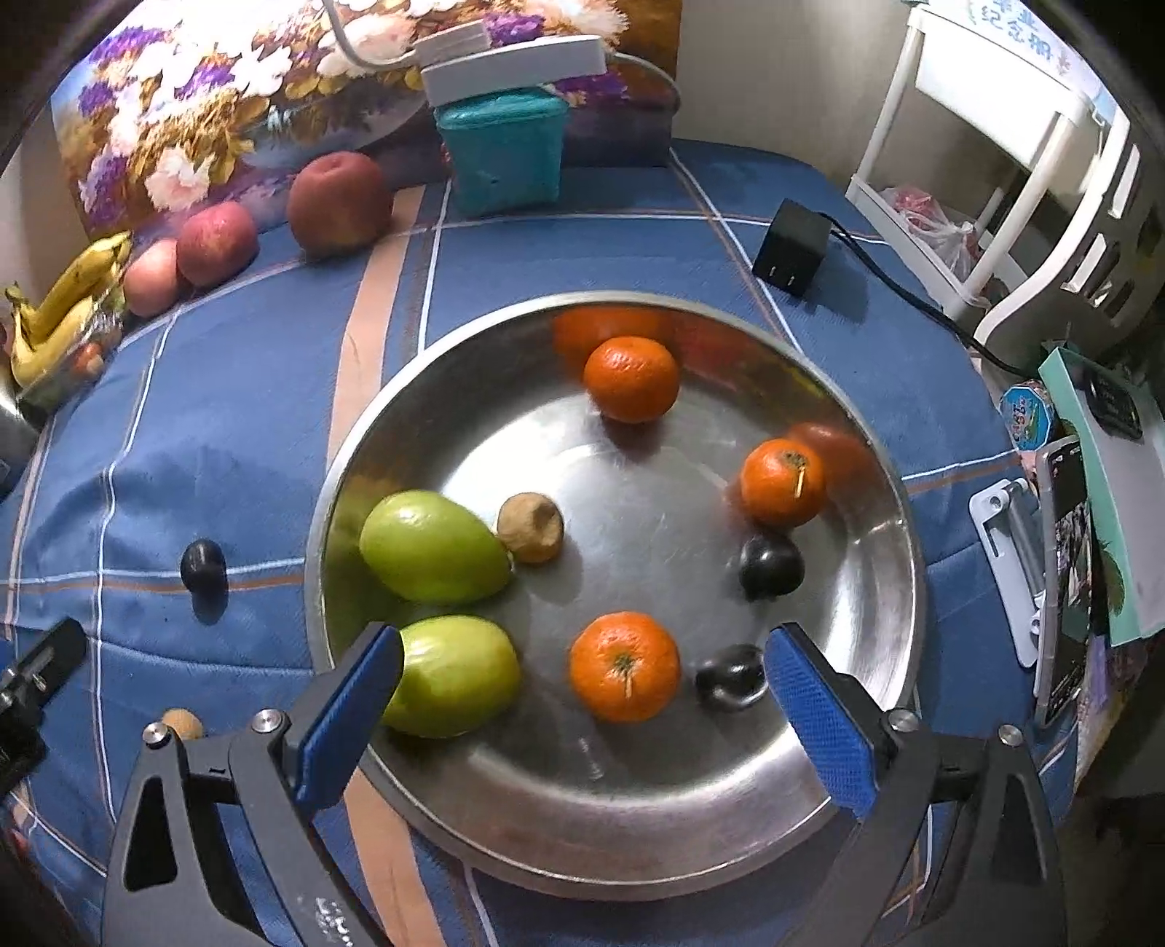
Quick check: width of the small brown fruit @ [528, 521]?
Side to side, the width of the small brown fruit @ [528, 521] is about 2.3 cm.
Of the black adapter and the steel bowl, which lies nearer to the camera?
Out of the black adapter and the steel bowl, closest to the camera is the steel bowl.
